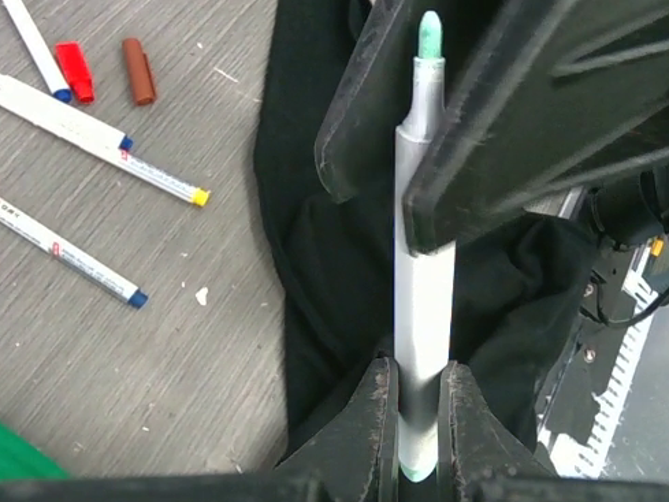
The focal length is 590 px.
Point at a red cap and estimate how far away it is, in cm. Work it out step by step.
Pixel: (77, 71)
Edge pixels: (61, 41), (92, 102)
Size in pixels = √((92 - 61)² + (102 - 41)²) = 68 px
Physical size ≈ 3.9 cm
Depth = focal length · physical size / size in pixels = 590 · 3.9 / 68 = 33.8 cm
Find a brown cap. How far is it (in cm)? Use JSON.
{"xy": [140, 71], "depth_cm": 35.7}
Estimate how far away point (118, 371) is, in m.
0.33
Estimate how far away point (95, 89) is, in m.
0.35
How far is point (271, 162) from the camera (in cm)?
38.2
